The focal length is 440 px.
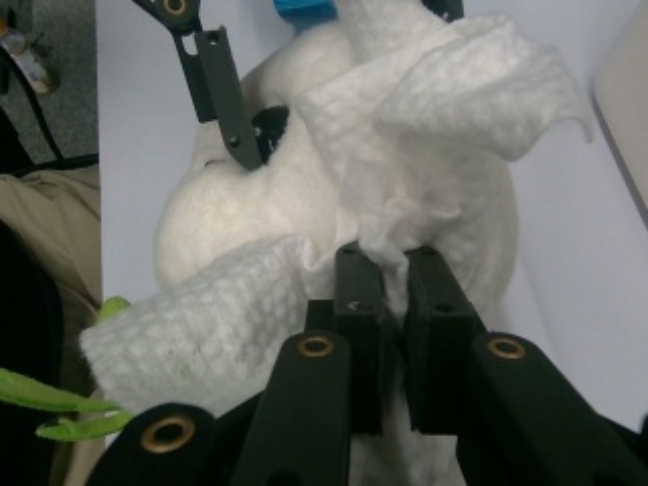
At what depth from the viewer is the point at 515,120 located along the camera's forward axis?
8.7 centimetres

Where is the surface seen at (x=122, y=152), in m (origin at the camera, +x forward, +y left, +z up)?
(0.287, 0.129, 0.058)

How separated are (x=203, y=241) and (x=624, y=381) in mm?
227

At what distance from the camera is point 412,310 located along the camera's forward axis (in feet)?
0.29

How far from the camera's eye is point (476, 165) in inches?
4.14

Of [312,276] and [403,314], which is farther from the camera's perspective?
[312,276]

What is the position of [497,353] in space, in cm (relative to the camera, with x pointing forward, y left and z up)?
(6.9, -2.7, -1.7)

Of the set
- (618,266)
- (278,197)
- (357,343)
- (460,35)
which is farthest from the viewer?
(618,266)

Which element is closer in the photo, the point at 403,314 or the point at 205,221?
the point at 403,314

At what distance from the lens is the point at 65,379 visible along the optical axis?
0.34m

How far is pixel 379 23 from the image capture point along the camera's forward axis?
12.7 centimetres

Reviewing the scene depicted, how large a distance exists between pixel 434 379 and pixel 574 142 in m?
0.27

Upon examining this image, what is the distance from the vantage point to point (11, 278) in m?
0.33

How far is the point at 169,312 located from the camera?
0.10 metres

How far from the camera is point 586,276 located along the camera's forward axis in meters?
0.25

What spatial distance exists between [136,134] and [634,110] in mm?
310

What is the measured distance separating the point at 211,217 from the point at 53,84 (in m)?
1.27
